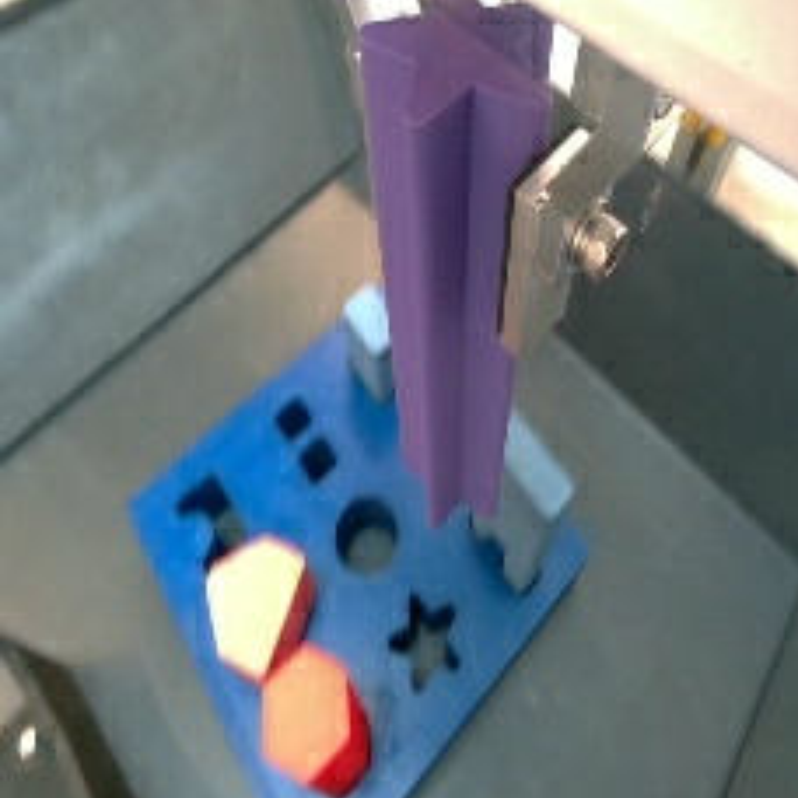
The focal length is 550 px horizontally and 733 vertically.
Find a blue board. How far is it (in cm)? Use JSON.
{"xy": [309, 453], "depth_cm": 40.4}
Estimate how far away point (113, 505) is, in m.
0.429
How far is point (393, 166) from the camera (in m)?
0.126
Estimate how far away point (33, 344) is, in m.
0.449
